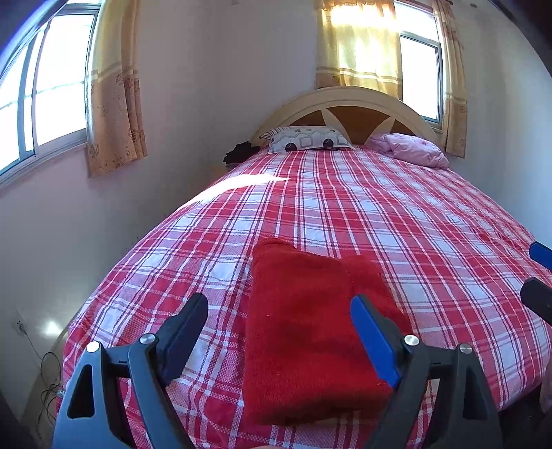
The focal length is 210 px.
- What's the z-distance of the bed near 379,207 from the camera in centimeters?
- About 55.7 centimeters
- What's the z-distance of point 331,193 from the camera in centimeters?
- About 65.4 centimeters
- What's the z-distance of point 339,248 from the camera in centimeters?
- About 41.1 centimeters
